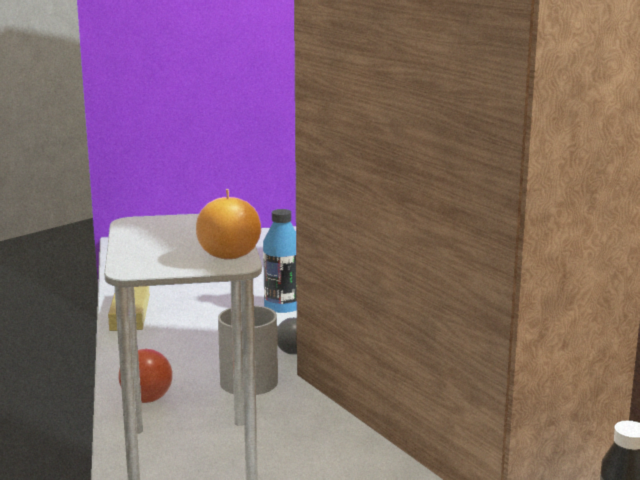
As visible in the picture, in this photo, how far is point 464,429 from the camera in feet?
3.506

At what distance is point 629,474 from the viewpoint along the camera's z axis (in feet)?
3.145

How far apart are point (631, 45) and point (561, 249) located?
200 mm

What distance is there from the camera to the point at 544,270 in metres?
0.974

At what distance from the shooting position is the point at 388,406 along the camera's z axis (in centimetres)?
118.4

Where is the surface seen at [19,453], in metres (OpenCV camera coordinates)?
(-0.835, 0.593, 2.863)

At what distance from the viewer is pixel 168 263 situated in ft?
3.310

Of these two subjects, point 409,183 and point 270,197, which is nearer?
point 409,183

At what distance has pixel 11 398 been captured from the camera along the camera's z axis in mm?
3172

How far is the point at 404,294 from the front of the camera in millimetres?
1117

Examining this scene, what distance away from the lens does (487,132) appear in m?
0.958

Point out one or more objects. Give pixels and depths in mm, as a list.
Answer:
- bottle [280,263]: 1532 mm

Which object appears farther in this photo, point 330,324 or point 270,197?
point 270,197

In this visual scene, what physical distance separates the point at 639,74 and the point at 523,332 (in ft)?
0.876

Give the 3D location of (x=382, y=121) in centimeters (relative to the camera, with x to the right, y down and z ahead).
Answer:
(6.7, -12.6, 109.6)

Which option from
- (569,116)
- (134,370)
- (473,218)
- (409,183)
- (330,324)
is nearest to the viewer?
(569,116)

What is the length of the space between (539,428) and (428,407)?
13.2 centimetres

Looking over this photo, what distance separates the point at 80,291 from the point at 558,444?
3186mm
